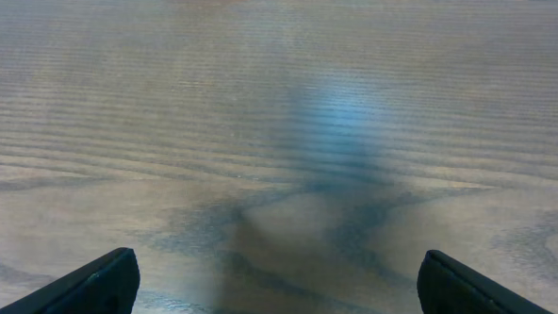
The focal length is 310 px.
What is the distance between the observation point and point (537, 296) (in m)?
0.172

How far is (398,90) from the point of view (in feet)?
0.765

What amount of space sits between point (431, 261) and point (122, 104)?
0.228 metres

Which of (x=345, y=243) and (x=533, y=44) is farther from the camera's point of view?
(x=533, y=44)

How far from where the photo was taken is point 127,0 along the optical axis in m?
0.280

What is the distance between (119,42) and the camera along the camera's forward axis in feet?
0.845

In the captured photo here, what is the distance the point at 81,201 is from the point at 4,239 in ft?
0.163

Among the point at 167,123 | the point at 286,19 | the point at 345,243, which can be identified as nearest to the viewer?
the point at 345,243

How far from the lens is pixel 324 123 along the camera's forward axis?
222 mm

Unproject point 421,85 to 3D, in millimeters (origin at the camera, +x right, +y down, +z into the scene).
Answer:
(110, -55, 235)

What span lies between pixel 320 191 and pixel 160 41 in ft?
0.606

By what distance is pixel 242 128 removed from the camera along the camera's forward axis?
0.724 feet

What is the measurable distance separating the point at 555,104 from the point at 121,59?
33.8 centimetres

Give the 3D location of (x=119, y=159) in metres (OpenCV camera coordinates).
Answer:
(-0.111, 0.002, 0.211)

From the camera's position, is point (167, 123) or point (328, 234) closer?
point (328, 234)

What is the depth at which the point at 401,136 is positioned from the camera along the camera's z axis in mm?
216

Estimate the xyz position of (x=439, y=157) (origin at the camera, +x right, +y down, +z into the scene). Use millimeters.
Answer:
(110, 0, 209)

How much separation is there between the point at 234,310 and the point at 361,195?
0.103m

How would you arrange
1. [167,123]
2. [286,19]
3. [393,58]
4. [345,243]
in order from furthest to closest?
[286,19] > [393,58] > [167,123] > [345,243]

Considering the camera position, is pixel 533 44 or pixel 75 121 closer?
pixel 75 121

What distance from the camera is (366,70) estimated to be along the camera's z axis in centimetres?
24.2

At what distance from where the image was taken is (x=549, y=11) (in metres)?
0.267

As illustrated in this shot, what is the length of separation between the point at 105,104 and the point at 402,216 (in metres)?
0.228
